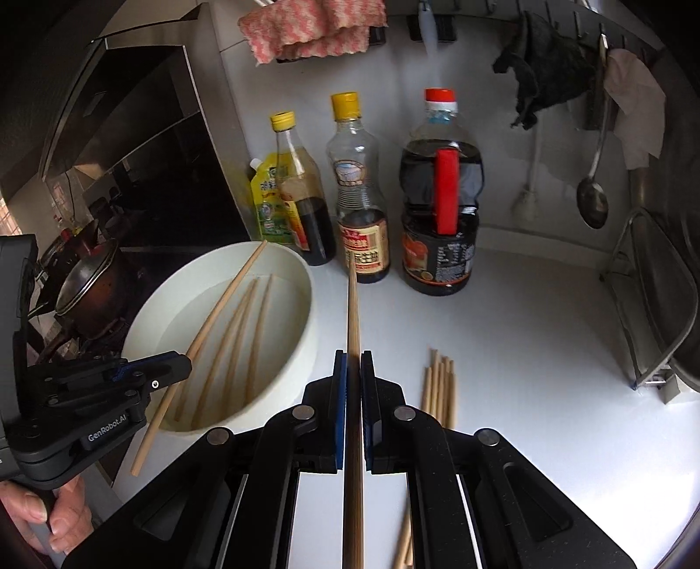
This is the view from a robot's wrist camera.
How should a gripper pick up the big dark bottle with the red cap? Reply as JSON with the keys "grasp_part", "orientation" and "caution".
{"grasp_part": "the red handle on its side", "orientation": "keep it upright", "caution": "it looks full of liquid and may be heavy, so grip firmly and lift slowly"}

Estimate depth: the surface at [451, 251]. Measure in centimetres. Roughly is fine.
Around 30 centimeters.

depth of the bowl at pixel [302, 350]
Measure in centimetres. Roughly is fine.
Around 24 centimeters.

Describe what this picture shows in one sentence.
Black grippers hold wooden chopsticks over a white kitchen counter, with a pale bowl, three bottles of dark liquid, and a wall rail hung with cloths and a ladle-like spoon.

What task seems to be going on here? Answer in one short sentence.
Someone is using hand-held grippers to move wooden chopsticks, perhaps sorting or washing them.

